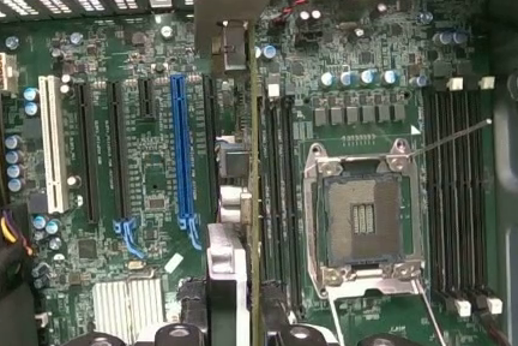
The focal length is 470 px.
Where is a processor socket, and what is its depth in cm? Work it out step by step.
Position in the image: (362, 214)
Edges: (359, 155), (366, 291)
Size in pixels = √((366 − 359)² + (291 − 155)²) = 136 px
True size ≈ 8.8 cm
Distance = focal length × true size / size in pixels = 470 × 8.8 / 136 = 30.4 cm
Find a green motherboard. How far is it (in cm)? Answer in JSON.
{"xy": [120, 78], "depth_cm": 30.9}
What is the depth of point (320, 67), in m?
0.311
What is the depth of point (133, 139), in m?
0.310
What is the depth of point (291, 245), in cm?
31.2
